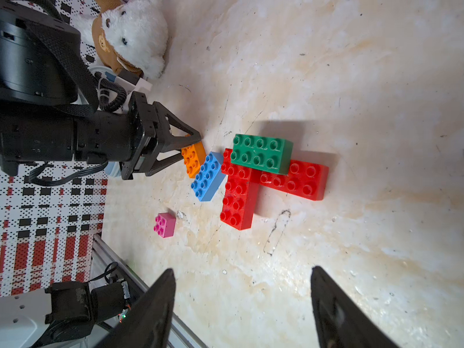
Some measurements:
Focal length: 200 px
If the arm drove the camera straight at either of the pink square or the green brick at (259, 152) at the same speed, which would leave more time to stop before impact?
the pink square

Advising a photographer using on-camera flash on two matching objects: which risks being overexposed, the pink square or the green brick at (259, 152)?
the green brick

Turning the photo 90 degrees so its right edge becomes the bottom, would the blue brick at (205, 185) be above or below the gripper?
above

